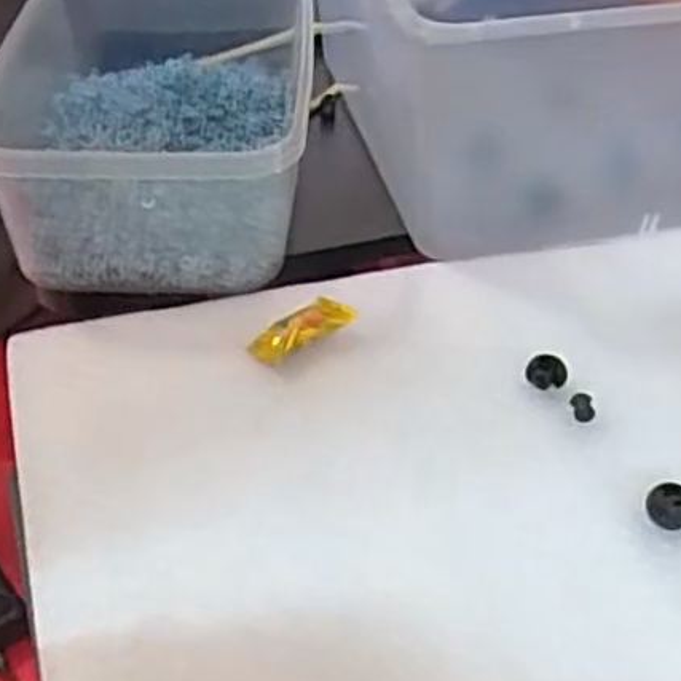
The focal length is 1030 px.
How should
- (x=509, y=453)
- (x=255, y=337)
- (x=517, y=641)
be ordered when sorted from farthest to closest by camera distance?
1. (x=255, y=337)
2. (x=509, y=453)
3. (x=517, y=641)

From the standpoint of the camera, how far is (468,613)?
380 millimetres

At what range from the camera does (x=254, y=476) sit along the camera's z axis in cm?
42.6

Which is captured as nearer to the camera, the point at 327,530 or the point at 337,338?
the point at 327,530

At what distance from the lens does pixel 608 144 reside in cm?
64.9

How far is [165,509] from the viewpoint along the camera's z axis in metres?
0.411

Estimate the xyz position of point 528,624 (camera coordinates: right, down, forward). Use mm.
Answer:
(67, 102, 377)

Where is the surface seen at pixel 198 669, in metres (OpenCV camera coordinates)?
(-0.050, 0.115, 0.362)

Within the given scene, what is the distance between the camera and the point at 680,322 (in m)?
0.494

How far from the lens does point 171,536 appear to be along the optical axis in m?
0.401

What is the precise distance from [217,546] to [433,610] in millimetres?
85

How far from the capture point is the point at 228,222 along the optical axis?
0.526m

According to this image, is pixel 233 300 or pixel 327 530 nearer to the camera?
pixel 327 530

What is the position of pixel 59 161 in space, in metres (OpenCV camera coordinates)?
(-0.125, -0.079, 0.451)

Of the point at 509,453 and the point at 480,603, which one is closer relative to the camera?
the point at 480,603

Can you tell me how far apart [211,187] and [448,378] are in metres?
0.170

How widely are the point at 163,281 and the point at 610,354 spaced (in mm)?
217

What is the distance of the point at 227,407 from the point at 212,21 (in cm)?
37.1

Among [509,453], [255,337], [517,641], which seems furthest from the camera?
[255,337]

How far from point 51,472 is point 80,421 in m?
0.032

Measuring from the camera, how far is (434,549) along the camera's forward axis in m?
0.396

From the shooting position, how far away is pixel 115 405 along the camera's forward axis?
1.486 feet

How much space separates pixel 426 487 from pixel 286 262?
0.172m
